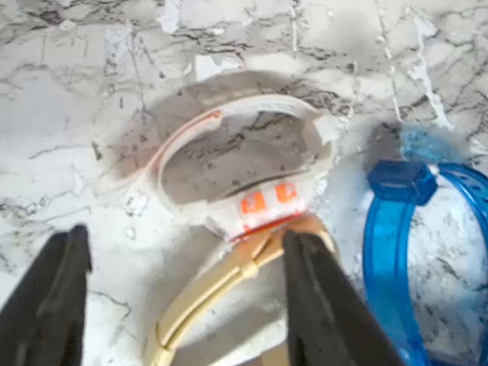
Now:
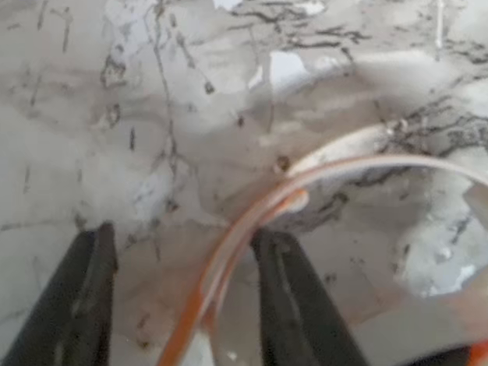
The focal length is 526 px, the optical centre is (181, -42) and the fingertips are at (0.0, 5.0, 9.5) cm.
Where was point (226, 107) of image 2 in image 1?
[171, 85]
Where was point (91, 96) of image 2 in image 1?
[99, 79]
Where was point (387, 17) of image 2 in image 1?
[262, 35]
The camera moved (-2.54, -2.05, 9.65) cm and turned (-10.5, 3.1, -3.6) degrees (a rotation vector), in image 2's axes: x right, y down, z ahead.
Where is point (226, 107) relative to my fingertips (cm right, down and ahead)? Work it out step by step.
Same point in image 1: (171, 85)
Lens distortion: small
Corrected for the turn = (171, 85) rotated by (10.5, -3.1, 3.6) degrees = (138, -15)
Parallax in y = -15 − 107 = -122 px
Pixels from centre = -15 − (-42) = 27 px
Depth = (focal length × move down − pixels from centre × move ahead) / parallax = (526 × (-2.05) − 27 × 9.65) / (-122) = (-1078.3 − 260.55) / (-122) = -1338.85 / (-122) = 11.0 cm
Right of the camera ≈ 0.9 cm
Down from the camera ≈ 2.9 cm
From the fingertips = (right, down, depth) − fingertips = (0.9, 2.9, 11.0) − (0.0, 5.0, 9.5) = (0.9, -2.1, 1.5) cm
If I closed now, would that point be between the fingertips? no
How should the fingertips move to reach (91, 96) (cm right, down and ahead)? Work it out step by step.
Same point in image 1: (99, 79)
Lens distortion: small
Corrected for the turn = (99, 79) rotated by (10.5, -3.1, 3.6) degrees = (67, -25)
Parallax in y = -25 − 96 = -121 px
Pixels from centre = -25 − (-42) = 17 px
Depth = (focal length × move down − pixels from centre × move ahead) / parallax = (526 × (-2.05) − 17 × 9.65) / (-121) = (-1078.3 − 164.05) / (-121) = -1242.35 / (-121) = 10.3 cm
Right of the camera ≈ -1.7 cm
Down from the camera ≈ 2.5 cm
From the fingertips = (right, down, depth) − fingertips = (-1.7, 2.5, 10.3) − (0.0, 5.0, 9.5) = (-1.7, -2.5, 0.8) cm
If I closed now, would that point be between the fingertips? no
